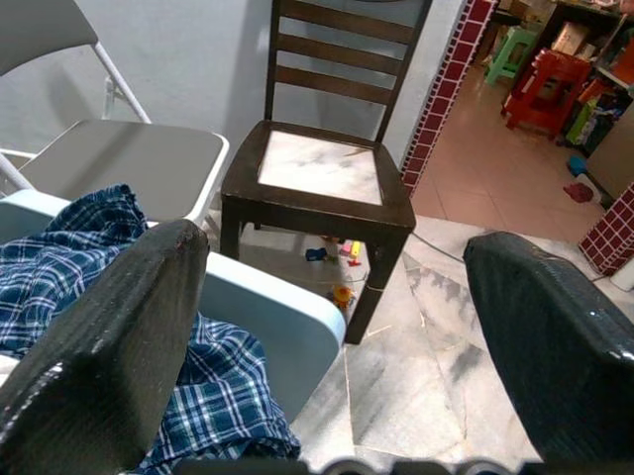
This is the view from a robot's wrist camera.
### Quick one: the surface at (387, 46) nearer the lens than the surface at (587, 303)?
No.

### Camera-wise, the surface at (312, 246) or the surface at (304, 139), which is closer?
The surface at (304, 139).

### Depth-wise, which is further back, the surface at (218, 433) or the surface at (464, 395)?
The surface at (464, 395).

### What's the depth to the surface at (306, 55)? Use millimetres.
1034mm.

